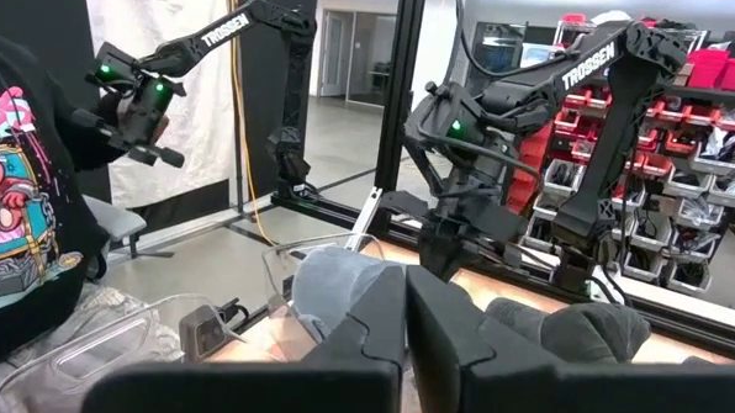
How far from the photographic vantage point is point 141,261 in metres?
2.25

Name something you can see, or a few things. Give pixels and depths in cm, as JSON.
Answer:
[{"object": "printed shirt", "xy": [15, 174], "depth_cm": 62.1}]

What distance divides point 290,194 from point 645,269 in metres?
2.04

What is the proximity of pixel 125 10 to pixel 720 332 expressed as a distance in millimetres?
2547

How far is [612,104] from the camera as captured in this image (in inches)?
22.78

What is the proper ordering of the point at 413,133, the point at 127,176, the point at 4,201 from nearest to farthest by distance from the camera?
the point at 413,133 < the point at 4,201 < the point at 127,176

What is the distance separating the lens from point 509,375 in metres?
0.05

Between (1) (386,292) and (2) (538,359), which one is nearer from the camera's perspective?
(2) (538,359)

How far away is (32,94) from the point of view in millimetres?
653

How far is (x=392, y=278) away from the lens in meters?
0.09

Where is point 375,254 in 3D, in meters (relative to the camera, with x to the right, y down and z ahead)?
(0.015, 0.091, 0.753)

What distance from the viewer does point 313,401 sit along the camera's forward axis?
0.03 meters

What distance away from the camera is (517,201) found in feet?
9.01

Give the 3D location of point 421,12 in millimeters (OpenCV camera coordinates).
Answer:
(92, -332, 683)

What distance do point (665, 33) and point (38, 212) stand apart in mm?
984

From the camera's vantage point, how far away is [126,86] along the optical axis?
2.100 feet

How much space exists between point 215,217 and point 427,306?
9.697 feet

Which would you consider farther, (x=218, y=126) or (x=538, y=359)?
(x=218, y=126)
